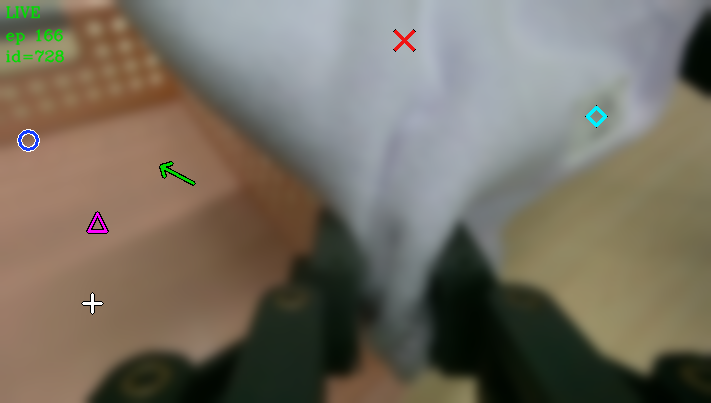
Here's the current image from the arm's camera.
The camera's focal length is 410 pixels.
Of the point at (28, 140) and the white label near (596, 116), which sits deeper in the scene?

The point at (28, 140)

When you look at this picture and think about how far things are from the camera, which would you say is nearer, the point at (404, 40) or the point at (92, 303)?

The point at (404, 40)

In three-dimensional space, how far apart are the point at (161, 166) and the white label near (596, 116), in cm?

27.0cm

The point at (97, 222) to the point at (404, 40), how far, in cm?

23.7cm

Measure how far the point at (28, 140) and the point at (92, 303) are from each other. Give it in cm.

13.8cm

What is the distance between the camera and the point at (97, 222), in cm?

25.2cm

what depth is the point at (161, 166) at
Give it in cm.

28.8cm

